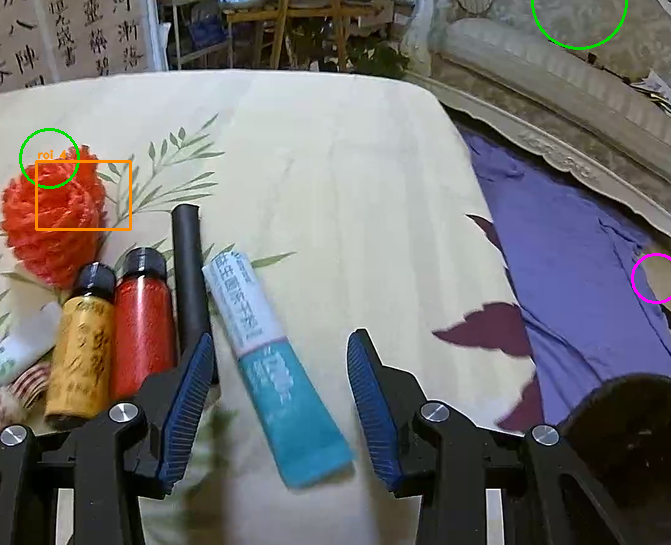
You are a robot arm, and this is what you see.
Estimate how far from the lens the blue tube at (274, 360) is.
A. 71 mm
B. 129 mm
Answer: B.
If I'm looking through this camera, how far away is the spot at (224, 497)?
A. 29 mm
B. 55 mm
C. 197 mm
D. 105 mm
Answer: D.
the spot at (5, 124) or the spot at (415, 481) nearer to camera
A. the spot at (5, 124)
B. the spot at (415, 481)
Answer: B.
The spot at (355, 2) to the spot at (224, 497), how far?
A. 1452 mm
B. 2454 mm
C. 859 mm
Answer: A.
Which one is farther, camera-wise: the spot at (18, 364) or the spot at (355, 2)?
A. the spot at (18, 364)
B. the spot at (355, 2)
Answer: B.
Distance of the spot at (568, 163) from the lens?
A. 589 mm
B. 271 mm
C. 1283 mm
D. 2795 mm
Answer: C.
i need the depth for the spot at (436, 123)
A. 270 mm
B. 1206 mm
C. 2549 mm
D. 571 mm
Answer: A.
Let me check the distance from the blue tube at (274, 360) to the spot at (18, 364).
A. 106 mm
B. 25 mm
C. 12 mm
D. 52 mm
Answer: A.
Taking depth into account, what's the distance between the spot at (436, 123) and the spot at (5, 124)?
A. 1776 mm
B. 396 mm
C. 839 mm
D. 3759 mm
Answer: B.
